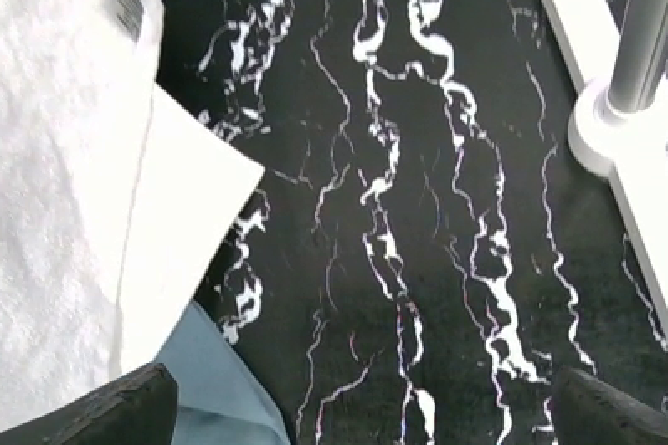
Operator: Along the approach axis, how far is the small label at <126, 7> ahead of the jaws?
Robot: about 27.4 cm
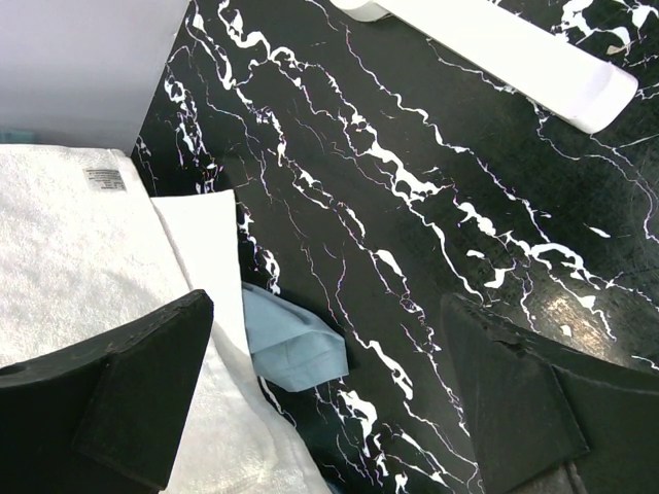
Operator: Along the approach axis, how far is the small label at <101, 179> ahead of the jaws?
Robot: about 21.2 cm
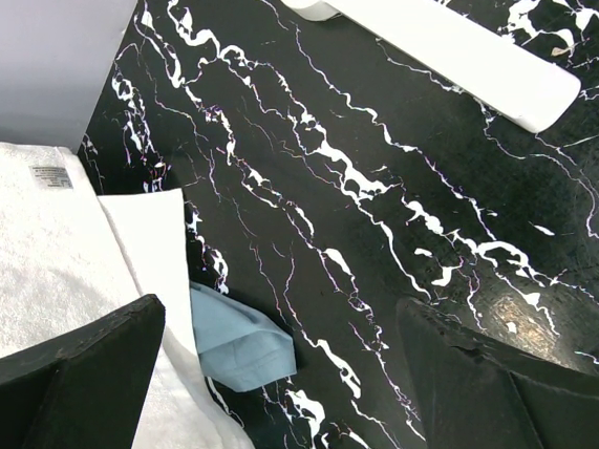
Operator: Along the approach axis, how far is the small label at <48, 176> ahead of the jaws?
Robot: about 21.7 cm
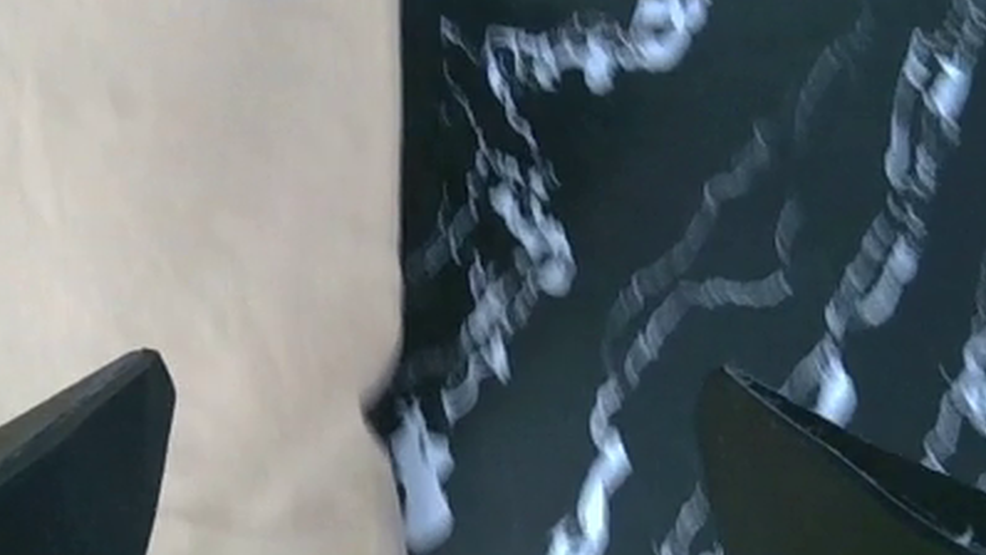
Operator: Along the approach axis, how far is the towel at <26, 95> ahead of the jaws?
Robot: about 10.7 cm
